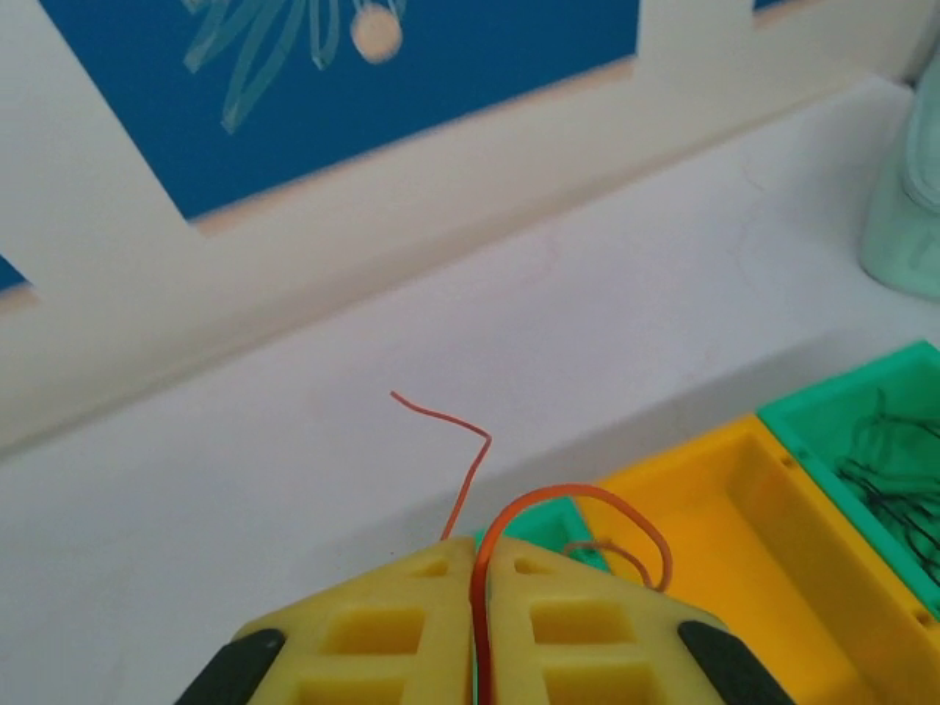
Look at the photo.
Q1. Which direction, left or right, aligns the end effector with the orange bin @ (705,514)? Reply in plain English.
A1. The orange bin @ (705,514) lies to the gripper's right.

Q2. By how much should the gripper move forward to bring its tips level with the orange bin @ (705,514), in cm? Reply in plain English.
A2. The forward offset of the orange bin @ (705,514) from the gripper's fingertips along the gripper's axis is 22.6 cm.

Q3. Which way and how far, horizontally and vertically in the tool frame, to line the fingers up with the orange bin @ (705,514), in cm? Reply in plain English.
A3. To center the orange bin @ (705,514) on the tool axis, the gripper moves 15.1 cm right and 18.9 cm down.

